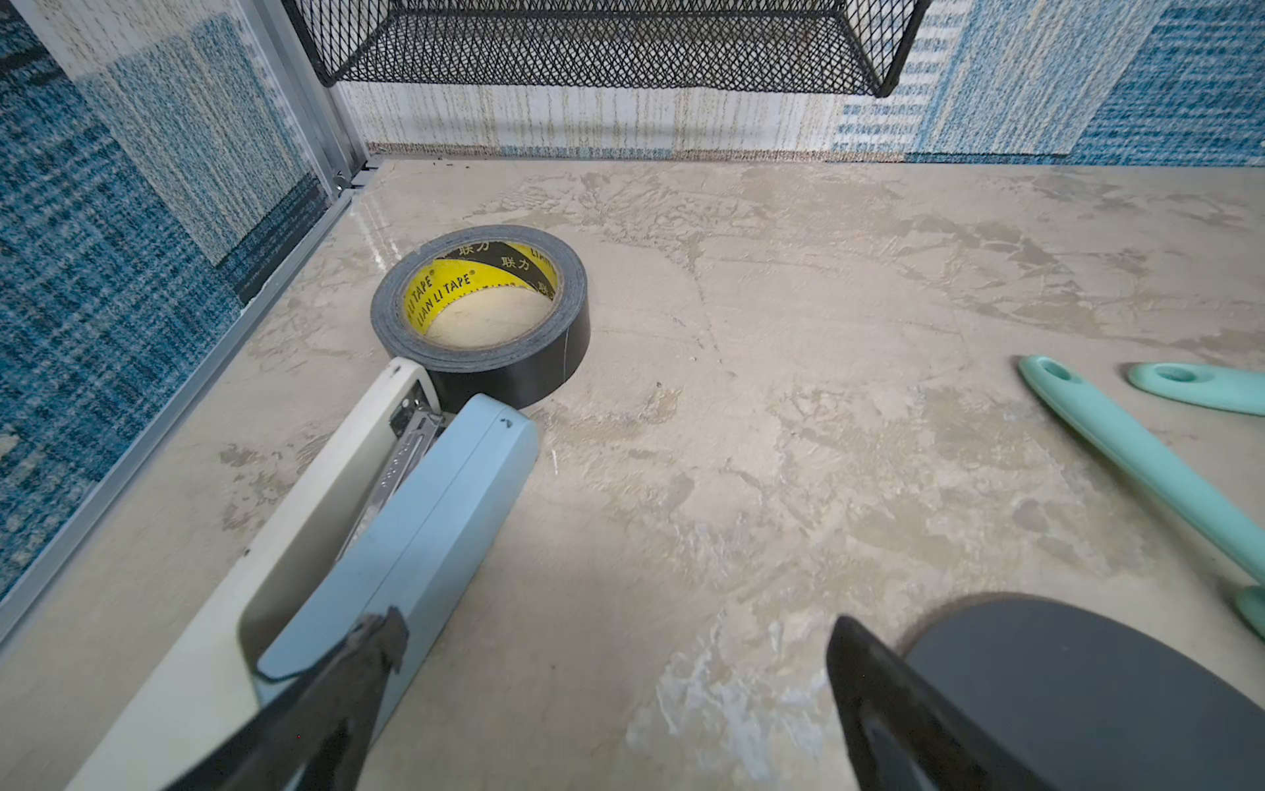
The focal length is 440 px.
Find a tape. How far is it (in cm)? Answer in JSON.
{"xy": [494, 256], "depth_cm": 25.3}
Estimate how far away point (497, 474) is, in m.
0.158
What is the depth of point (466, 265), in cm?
25.2
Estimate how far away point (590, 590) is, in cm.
16.3
